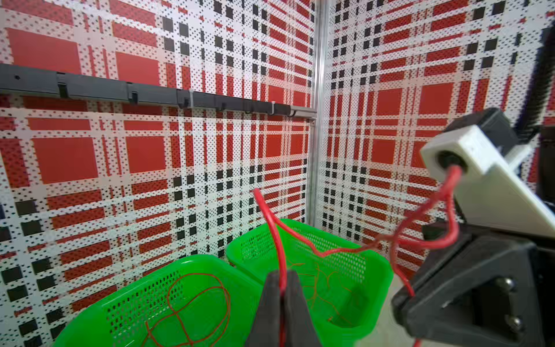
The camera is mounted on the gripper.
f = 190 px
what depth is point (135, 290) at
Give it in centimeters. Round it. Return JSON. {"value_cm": 39}
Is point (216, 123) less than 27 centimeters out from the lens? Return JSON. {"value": false}
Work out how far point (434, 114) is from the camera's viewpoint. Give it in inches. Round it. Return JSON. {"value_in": 21}
